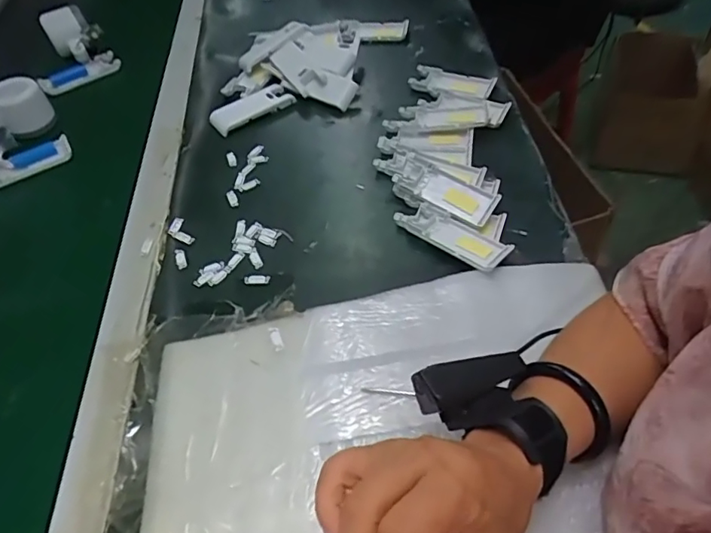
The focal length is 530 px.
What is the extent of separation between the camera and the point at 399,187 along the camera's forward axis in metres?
0.545

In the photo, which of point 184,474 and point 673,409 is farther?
point 184,474

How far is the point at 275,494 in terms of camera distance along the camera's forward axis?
0.373m

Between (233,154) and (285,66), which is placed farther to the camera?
(285,66)

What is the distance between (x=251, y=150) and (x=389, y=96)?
181mm

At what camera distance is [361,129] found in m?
0.629

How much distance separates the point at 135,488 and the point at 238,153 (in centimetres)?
37.5

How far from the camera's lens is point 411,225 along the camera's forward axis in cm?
51.5

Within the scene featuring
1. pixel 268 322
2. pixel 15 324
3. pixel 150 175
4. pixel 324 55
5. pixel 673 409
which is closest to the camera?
pixel 673 409

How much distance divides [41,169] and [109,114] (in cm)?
11.0

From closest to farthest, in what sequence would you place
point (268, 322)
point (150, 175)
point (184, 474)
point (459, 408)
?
point (459, 408)
point (184, 474)
point (268, 322)
point (150, 175)

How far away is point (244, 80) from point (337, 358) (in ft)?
1.432

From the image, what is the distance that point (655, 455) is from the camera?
0.916ft

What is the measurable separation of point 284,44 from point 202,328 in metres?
0.418

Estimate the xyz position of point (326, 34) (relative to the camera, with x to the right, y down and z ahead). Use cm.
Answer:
(-3.9, -31.4, 72.0)

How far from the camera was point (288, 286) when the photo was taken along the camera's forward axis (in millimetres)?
505

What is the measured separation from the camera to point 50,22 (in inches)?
29.58

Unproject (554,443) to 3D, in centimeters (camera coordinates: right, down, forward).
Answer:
(11.6, 10.3, 30.5)

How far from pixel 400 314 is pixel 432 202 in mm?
136

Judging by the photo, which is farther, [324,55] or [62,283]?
[324,55]

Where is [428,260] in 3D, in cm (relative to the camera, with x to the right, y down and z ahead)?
(7.0, -0.6, 50.5)

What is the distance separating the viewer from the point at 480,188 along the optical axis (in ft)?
1.746

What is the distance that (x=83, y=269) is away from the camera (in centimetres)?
54.5
